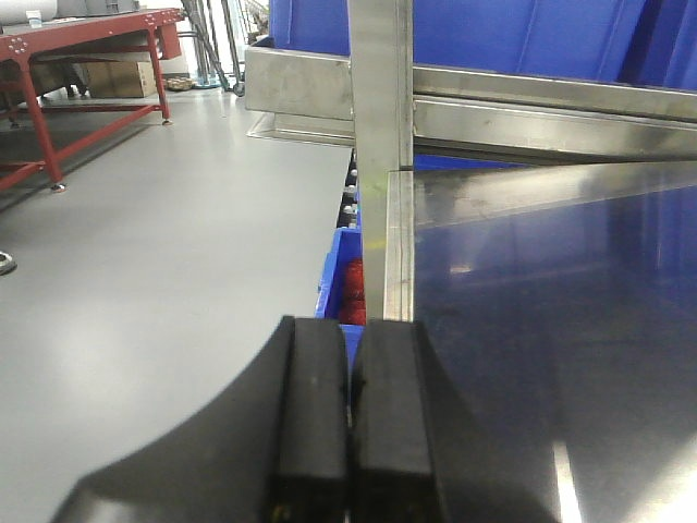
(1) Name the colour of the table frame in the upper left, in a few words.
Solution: Red.
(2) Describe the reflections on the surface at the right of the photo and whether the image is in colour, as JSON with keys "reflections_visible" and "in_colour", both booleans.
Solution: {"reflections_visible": true, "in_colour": true}
(3) What's the distance between the steel post at (382, 143) and the point at (680, 404)?
Solution: Straight line: 38.2 centimetres.
(4) Work out how far the point at (669, 374) is from the camera's viewpoint.
Solution: About 30.7 centimetres from the camera.
(5) Can you estimate how far the point at (393, 57) is from the point at (251, 406)?
Solution: That's roughly 51.3 centimetres.
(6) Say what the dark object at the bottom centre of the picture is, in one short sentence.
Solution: It is the camera's own gripper, with two dark fingers side by side.
